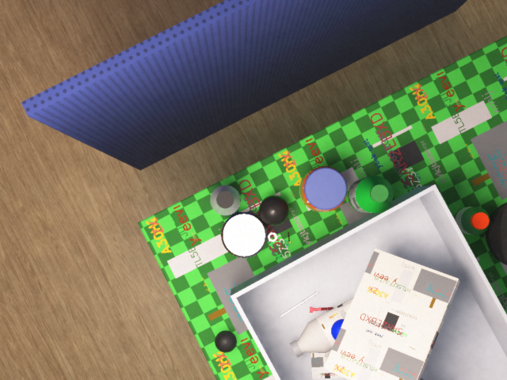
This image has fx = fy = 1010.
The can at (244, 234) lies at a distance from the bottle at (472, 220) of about 1.4 feet.
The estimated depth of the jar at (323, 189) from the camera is 5.8 feet.
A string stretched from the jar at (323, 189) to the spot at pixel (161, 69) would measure 1.5 feet.
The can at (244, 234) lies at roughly 6.1 feet from the camera.
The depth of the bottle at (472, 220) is 5.9 feet.
